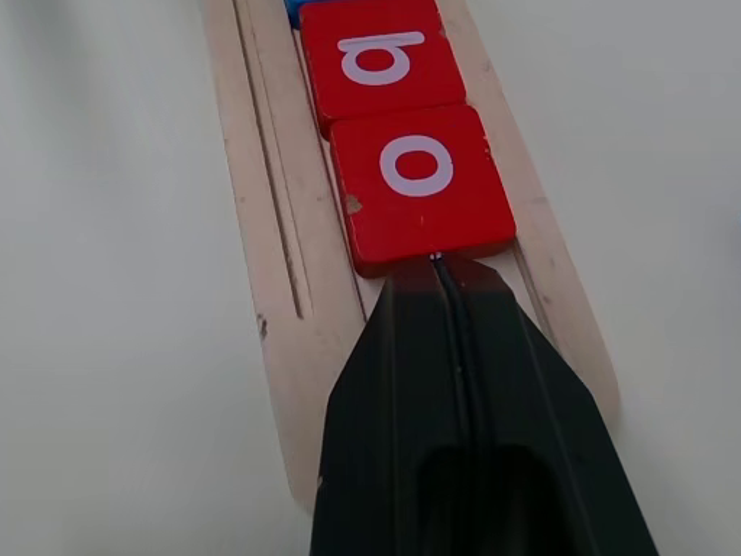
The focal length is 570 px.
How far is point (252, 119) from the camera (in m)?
0.115
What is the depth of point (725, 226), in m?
0.134
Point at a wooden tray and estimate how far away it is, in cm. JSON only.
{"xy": [314, 303], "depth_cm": 10.1}
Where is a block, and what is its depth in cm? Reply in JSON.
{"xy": [420, 187], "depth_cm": 10.3}
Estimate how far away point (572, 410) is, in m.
0.065
